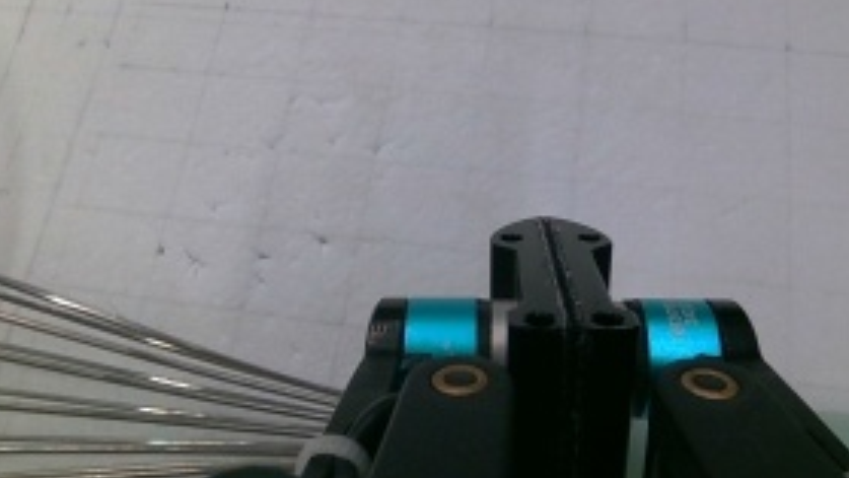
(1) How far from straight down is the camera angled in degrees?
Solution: 20°
